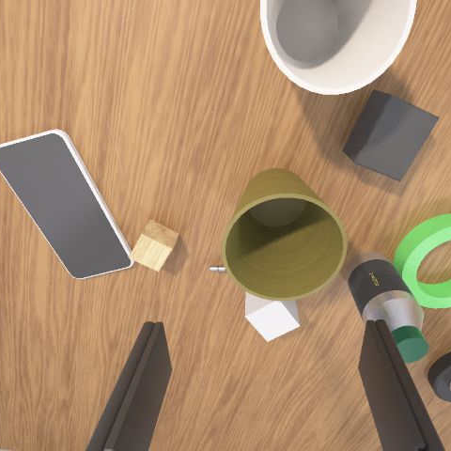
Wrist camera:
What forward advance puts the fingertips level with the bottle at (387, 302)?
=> 5.7 inches.
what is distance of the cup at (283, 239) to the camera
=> 12.1 inches.
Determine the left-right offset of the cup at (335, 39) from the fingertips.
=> 2.2 inches right.
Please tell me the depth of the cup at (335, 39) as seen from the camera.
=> 9.7 inches.
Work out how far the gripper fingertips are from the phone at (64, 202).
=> 10.9 inches.
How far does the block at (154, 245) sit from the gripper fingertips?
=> 8.8 inches.
